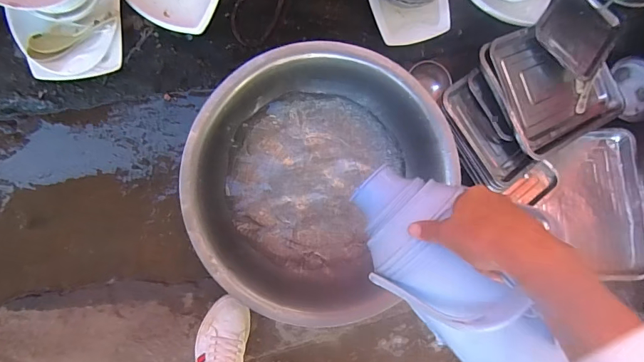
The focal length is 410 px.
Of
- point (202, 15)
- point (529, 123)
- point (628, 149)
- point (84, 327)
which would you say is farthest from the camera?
point (628, 149)

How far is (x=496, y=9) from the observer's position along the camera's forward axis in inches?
39.53

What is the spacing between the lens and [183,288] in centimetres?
95.2

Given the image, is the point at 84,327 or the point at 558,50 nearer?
the point at 84,327

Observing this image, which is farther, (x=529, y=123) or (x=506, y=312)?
(x=529, y=123)

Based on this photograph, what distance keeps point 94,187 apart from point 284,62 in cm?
51.7

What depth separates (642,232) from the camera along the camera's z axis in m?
1.065

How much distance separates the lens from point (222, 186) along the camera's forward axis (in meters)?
0.909

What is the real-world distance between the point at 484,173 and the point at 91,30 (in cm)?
86.1

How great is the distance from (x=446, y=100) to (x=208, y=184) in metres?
0.553

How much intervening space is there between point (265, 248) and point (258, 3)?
21.55 inches

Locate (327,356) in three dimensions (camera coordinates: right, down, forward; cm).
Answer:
(1.3, 43.8, 101.8)

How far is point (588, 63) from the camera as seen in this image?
1022 millimetres

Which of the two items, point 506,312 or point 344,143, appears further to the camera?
point 344,143

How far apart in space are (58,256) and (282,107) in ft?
2.037

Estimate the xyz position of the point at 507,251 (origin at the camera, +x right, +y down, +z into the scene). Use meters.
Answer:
(0.152, 0.057, 0.334)

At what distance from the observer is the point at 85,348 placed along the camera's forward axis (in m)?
0.892

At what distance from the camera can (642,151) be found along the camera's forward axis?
1.150 meters

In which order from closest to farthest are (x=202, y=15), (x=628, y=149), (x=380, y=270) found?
(x=380, y=270) → (x=202, y=15) → (x=628, y=149)

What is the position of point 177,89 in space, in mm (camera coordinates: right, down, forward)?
(-324, -205, 915)

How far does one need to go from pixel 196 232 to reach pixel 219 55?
1.310ft

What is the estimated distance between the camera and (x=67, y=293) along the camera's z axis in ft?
3.082

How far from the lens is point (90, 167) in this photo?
36.02 inches
